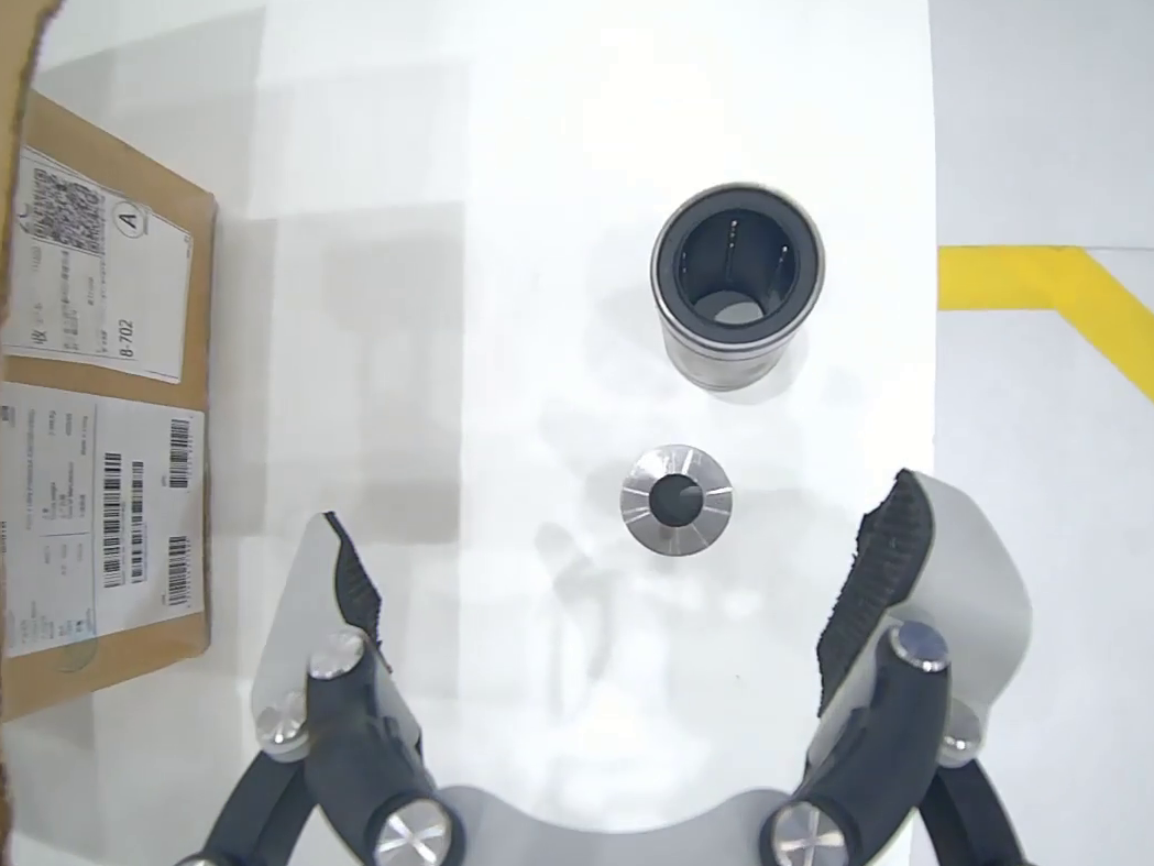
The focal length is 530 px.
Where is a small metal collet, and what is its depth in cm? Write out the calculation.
Pixel: (679, 500)
Edge pixels: (621, 500), (732, 500)
Size in the image = 732 - 621 = 111 px
Physical size ≈ 3.7 cm
Distance from the camera = focal length · physical size / size in the image = 530 · 3.7 / 111 = 17.7 cm
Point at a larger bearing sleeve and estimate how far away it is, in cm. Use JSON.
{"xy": [735, 284], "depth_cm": 21.3}
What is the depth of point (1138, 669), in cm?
71.5
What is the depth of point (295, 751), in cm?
7.7
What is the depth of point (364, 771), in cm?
6.8
